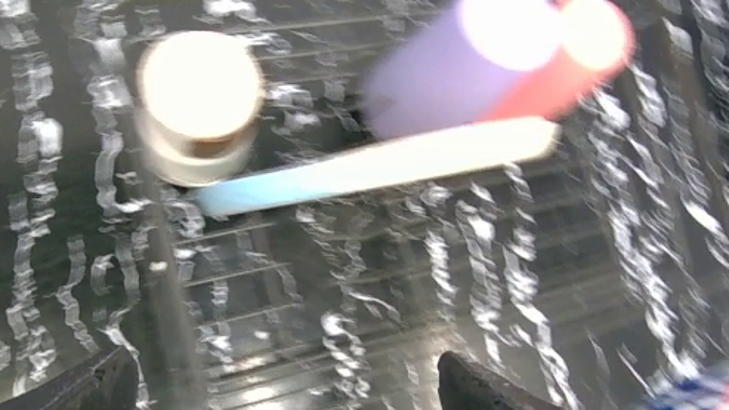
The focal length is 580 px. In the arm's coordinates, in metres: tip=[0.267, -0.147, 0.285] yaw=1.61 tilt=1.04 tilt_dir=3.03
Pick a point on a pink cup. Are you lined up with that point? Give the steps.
Pink cup: pixel (584, 46)
Spot straight below the gripper: (196, 364)
Gap right in the image ≈ 0.232 m
Gap up in the image ≈ 0.209 m
Image right, in the arm's axes = (cos(yaw), sin(yaw)) = (cos(1.61), sin(1.61)) = (-0.039, 0.999)
Image up, in the arm's axes = (-sin(yaw), cos(yaw)) = (-0.999, -0.039)
Move = gap right × image right + gap up × image up = 0.232 × (-0.039, 0.999) + 0.209 × (-0.999, -0.039) = (-0.218, 0.224) m
Target = tip + move = (0.267, -0.147) + (-0.218, 0.224) = (0.049, 0.077) m
Length of the move = √((-0.218)² + 0.224²) = 0.313 m
Lined up (within 0.02 m)? 0.313 ≥ 0.02, so no
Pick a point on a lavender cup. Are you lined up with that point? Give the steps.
Lavender cup: pixel (473, 54)
Spot straight below the gripper: (196, 364)
Gap right in the image ≈ 0.141 m
Gap up in the image ≈ 0.181 m
Image right, in the arm's axes = (cos(yaw), sin(yaw)) = (cos(1.61), sin(1.61)) = (-0.039, 0.999)
Image up, in the arm's axes = (-sin(yaw), cos(yaw)) = (-0.999, -0.039)
Move = gap right × image right + gap up × image up = 0.141 × (-0.039, 0.999) + 0.181 × (-0.999, -0.039) = (-0.186, 0.134) m
Target = tip + move = (0.267, -0.147) + (-0.186, 0.134) = (0.081, -0.013) m
Length of the move = √((-0.186)² + 0.134²) = 0.229 m
Lined up (within 0.02 m)? 0.229 ≥ 0.02, so no
